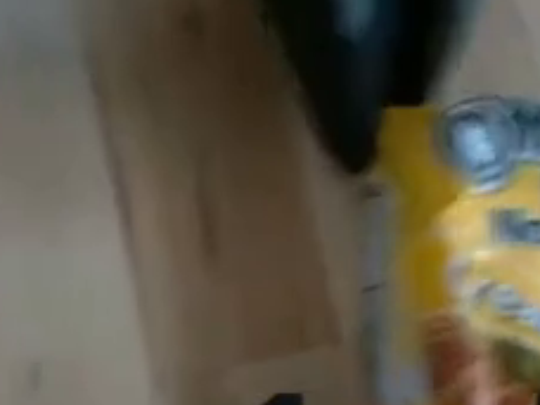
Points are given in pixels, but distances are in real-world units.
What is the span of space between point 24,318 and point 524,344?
0.10 m

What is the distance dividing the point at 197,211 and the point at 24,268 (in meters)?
0.04

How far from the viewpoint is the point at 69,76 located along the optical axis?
0.18 metres

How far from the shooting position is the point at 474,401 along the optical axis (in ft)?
0.46

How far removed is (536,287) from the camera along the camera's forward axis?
154mm

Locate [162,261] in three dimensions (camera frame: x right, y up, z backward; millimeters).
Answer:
(-23, -13, -172)

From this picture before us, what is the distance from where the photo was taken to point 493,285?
15.1 centimetres

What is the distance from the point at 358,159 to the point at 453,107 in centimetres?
2.3

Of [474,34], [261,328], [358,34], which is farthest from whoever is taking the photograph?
[474,34]

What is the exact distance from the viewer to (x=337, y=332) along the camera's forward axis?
17.6cm

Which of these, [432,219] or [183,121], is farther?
[183,121]

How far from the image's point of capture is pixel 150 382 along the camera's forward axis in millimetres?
163

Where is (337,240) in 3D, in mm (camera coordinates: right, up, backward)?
(17, -9, -183)

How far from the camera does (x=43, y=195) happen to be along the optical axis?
170 mm

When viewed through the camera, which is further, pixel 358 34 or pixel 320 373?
pixel 320 373

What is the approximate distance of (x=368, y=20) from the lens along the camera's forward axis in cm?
15.3

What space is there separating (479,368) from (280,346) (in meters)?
0.05

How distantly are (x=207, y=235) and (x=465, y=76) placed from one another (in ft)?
0.27

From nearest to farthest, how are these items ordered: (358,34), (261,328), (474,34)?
1. (358,34)
2. (261,328)
3. (474,34)

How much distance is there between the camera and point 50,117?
0.576 feet

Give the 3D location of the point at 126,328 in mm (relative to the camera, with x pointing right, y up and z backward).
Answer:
(-30, -27, -165)
